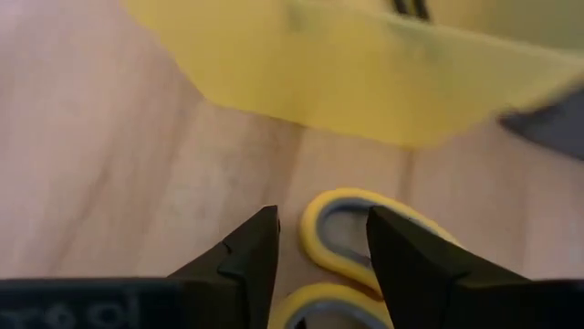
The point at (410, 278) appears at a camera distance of 74 mm.
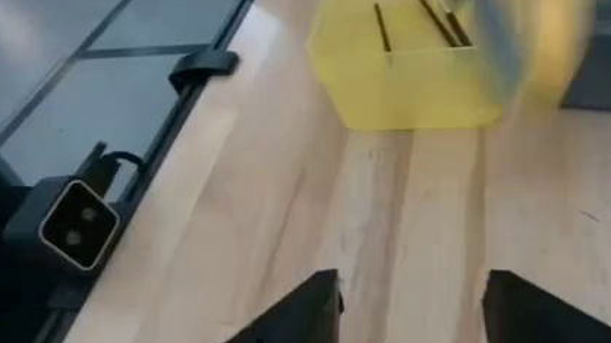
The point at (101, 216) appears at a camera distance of 312 mm.
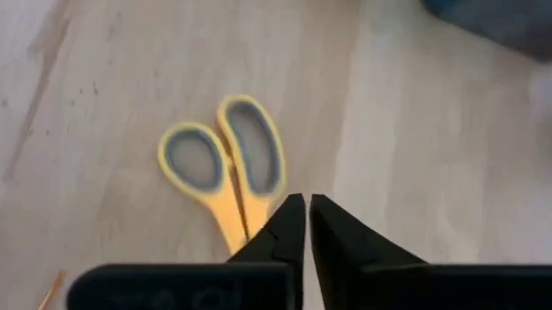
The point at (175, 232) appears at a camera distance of 169 mm.
